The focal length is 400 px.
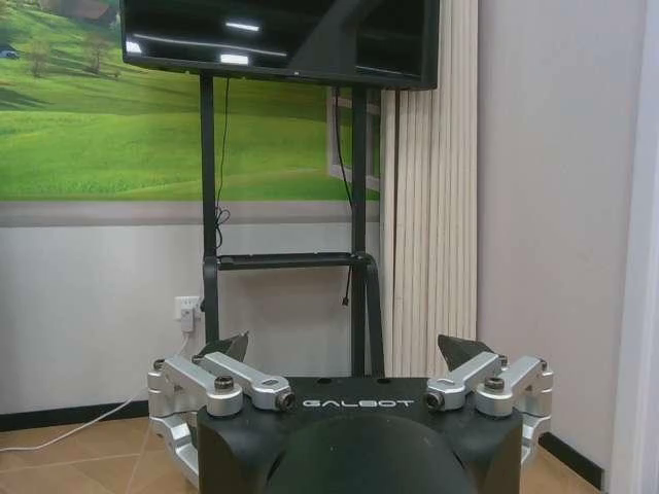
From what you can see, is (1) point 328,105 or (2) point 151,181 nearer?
(2) point 151,181

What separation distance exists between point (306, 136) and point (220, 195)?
37.6 centimetres

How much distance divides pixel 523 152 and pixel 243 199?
0.959 m

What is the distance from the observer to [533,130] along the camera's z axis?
1262 mm

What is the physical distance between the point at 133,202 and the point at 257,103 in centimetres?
54.9

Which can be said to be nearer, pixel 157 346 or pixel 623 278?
pixel 623 278

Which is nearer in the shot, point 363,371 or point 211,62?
point 211,62

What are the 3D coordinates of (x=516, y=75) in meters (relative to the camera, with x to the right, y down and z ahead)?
(0.632, -0.580, 1.319)

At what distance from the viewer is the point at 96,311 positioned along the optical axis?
4.492 feet

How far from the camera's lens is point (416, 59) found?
1.297 m

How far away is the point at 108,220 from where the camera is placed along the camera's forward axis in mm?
1347

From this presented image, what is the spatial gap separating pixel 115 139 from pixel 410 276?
3.655ft

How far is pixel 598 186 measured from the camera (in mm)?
1055

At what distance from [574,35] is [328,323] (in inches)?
47.47

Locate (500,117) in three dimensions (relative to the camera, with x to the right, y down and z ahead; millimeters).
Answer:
(613, -464, 1393)

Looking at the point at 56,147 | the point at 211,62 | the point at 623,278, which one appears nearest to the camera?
the point at 623,278

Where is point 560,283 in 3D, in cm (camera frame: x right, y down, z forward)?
(69.7, 9.8, 118.3)

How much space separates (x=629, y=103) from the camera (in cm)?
96.9

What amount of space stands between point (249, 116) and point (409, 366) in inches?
42.39

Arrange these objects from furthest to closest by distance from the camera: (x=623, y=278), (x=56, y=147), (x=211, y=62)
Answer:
1. (x=56, y=147)
2. (x=211, y=62)
3. (x=623, y=278)

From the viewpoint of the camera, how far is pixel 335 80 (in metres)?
1.253

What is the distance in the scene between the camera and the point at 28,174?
127.7 centimetres

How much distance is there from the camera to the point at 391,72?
128.2 cm
